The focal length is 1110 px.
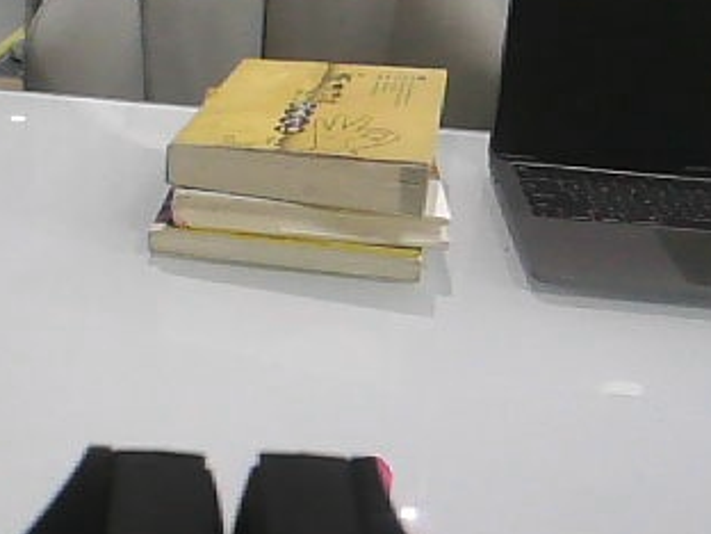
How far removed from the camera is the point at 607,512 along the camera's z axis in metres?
0.45

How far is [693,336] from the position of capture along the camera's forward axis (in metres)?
0.60

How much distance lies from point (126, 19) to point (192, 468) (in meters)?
1.04

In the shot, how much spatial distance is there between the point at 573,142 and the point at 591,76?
0.05m

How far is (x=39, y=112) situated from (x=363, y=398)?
17.88 inches

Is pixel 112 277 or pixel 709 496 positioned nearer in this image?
pixel 709 496

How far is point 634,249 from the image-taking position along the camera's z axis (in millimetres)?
678

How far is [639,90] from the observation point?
0.81m

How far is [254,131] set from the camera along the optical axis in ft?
2.09

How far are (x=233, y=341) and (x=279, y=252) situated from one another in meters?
0.09

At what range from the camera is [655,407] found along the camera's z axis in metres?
0.53

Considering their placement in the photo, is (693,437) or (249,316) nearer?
(693,437)

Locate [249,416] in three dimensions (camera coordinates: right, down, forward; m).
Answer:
(-0.046, 0.064, 0.479)

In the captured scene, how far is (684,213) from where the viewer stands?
2.441 feet

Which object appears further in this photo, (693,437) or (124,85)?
(124,85)

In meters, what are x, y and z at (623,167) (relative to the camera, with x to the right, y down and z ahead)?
(0.188, -0.070, 0.821)

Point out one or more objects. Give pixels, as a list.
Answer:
- magenta marker (383, 473)

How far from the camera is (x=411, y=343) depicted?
0.56 metres
